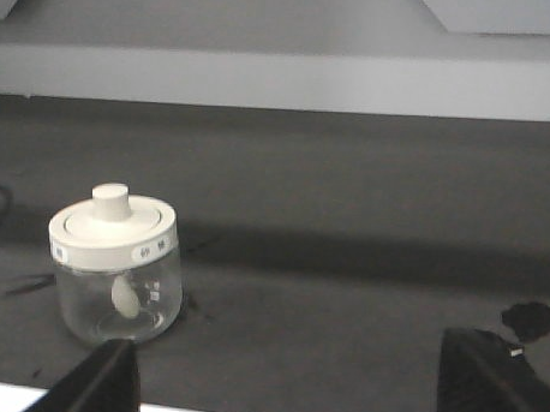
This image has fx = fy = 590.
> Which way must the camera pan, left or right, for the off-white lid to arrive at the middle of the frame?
Left.
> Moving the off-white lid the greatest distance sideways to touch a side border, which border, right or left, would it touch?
Right.
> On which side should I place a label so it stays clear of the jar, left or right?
Right.
